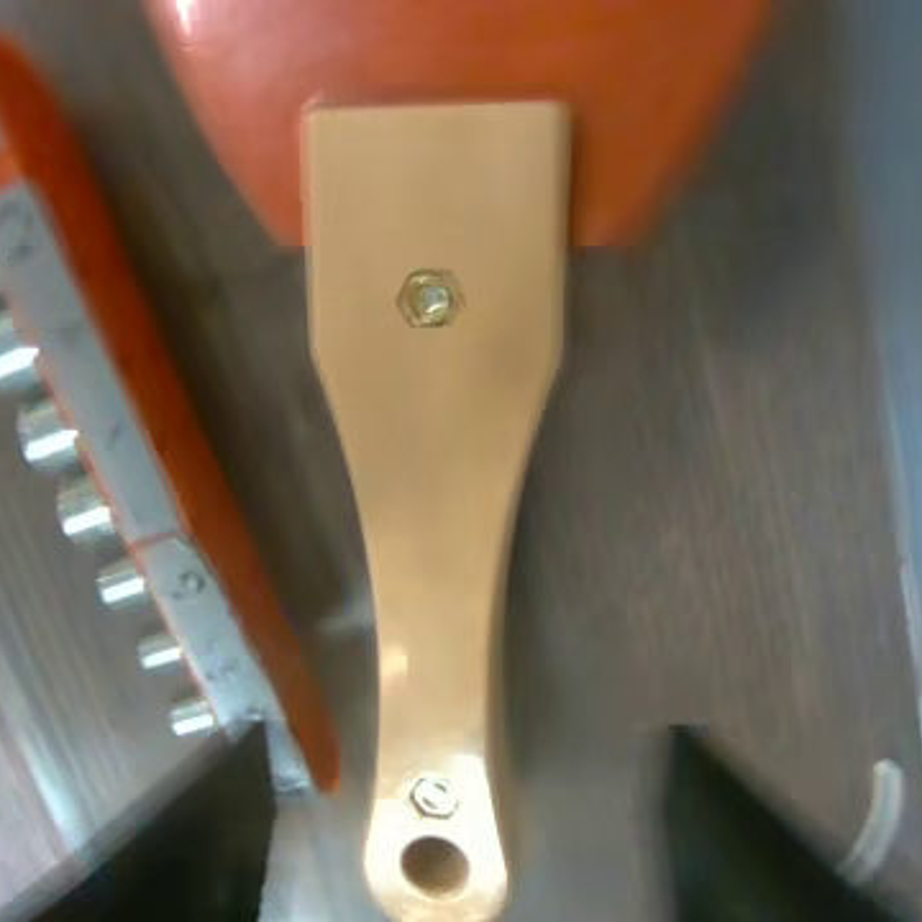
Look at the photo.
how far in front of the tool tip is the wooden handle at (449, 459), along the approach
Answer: 3.5 centimeters.
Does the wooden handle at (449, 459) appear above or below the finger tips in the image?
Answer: Above.
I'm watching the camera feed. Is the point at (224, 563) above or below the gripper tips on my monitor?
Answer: Above.
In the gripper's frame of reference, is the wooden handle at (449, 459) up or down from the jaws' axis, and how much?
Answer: Up 2.2 centimeters.
